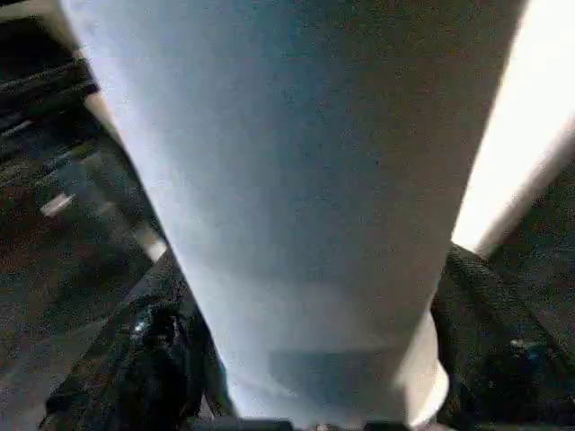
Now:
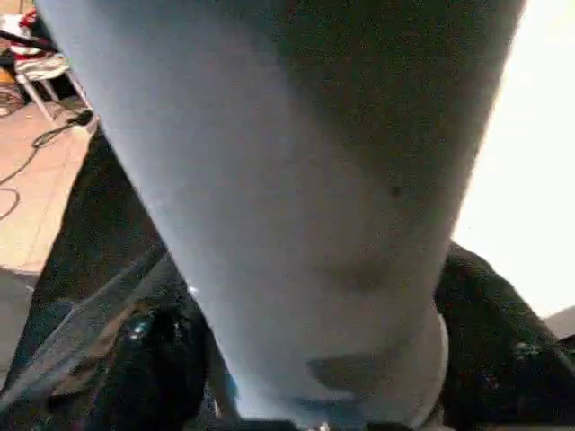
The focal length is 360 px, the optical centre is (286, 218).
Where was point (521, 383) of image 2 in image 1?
on the gripper
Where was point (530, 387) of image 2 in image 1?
on the gripper
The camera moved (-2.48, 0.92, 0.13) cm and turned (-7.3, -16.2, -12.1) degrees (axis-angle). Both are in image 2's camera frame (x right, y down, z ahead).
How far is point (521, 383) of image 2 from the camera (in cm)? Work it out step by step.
Same point in image 1: it moves with the camera, so can't triangulate
Depth ~ 6.1 cm
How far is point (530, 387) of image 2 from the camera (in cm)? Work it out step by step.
Same point in image 1: it moves with the camera, so can't triangulate
Depth ~ 6.0 cm
